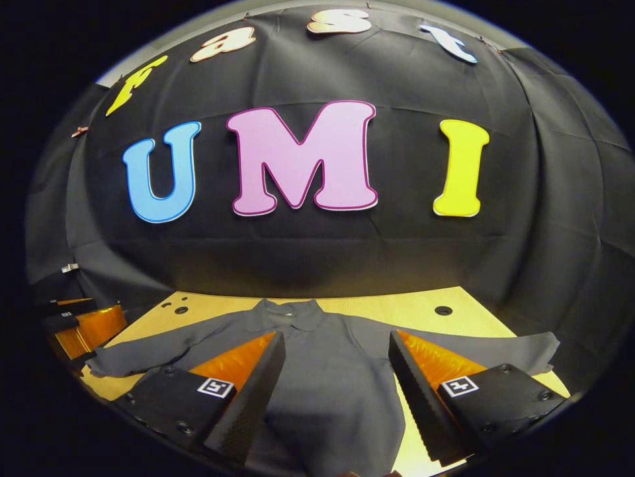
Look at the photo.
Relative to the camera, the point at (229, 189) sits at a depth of 51cm.
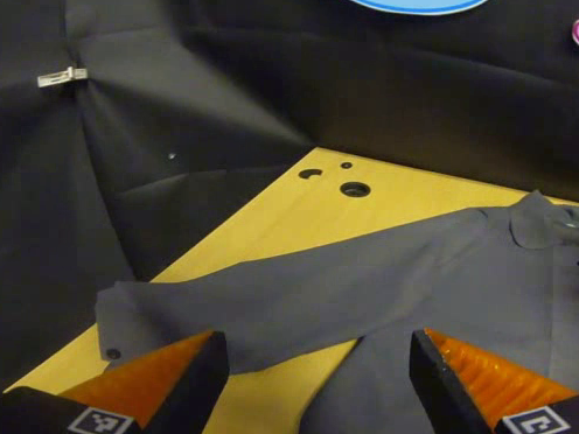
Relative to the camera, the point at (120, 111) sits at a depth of 65cm.
